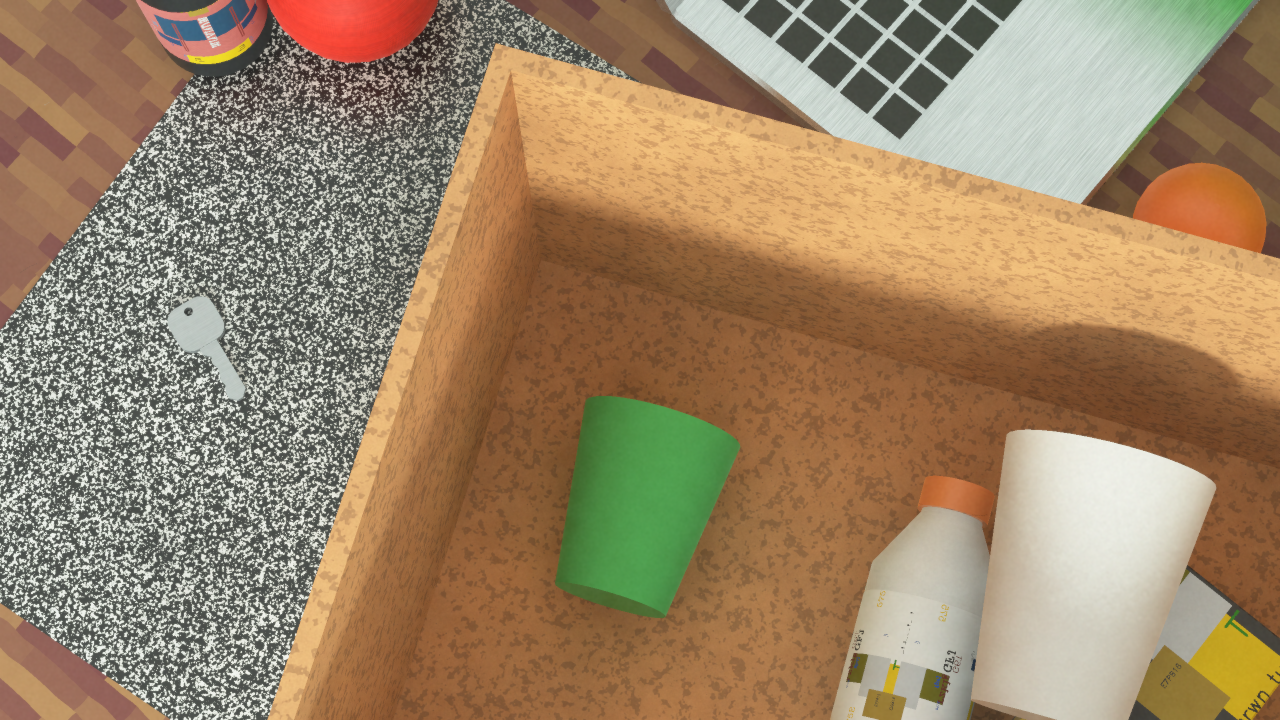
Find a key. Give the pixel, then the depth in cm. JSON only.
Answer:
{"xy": [205, 339], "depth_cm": 88.5}

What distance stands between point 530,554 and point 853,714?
15.8 centimetres

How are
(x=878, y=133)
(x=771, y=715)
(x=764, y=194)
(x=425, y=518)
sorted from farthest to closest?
(x=878, y=133), (x=771, y=715), (x=425, y=518), (x=764, y=194)

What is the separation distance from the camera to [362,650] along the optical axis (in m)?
0.72

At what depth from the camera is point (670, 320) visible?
888 mm

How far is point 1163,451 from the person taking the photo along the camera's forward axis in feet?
2.86

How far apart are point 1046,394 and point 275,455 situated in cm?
33.8

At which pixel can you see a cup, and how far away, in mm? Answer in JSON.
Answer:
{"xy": [639, 502], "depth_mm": 803}

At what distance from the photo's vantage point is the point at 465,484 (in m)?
0.86

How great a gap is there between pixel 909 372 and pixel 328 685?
32.4cm

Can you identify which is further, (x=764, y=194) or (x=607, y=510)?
(x=607, y=510)

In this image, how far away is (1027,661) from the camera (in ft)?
2.37

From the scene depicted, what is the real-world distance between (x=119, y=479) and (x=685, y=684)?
0.26 m

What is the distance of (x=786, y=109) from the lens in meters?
0.91

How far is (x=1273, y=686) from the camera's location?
2.540 ft

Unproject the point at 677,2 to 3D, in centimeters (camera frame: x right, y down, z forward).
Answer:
(1.7, -16.4, 91.6)

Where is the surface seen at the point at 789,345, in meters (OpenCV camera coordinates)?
(0.066, -0.006, 0.885)

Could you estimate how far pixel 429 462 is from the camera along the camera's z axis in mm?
748

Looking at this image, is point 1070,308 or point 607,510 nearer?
point 1070,308
